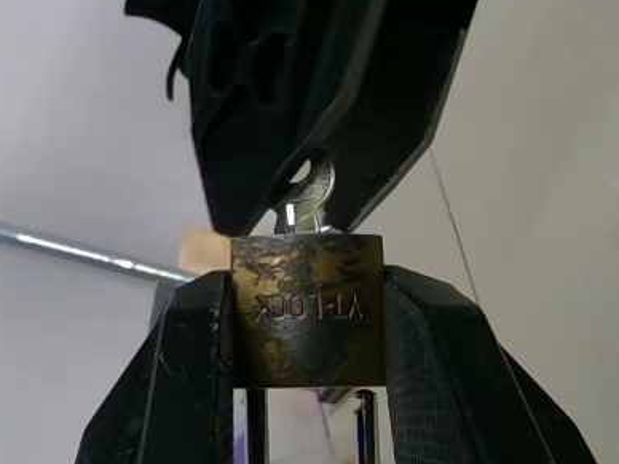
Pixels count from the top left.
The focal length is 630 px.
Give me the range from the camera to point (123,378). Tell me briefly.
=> Estimated at 7.1 cm.
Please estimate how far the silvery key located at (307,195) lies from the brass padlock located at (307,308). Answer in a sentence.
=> My estimate is 2.3 cm.
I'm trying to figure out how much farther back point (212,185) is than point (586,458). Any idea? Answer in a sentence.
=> It's 4.5 cm deeper.
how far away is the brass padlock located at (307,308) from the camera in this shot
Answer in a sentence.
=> It's 9.6 cm away.
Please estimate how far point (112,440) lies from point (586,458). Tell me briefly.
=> Roughly 4.8 cm.
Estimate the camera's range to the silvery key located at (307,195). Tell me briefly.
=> Maybe 11.0 cm.
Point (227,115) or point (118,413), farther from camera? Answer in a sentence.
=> Point (227,115) is the more distant one.
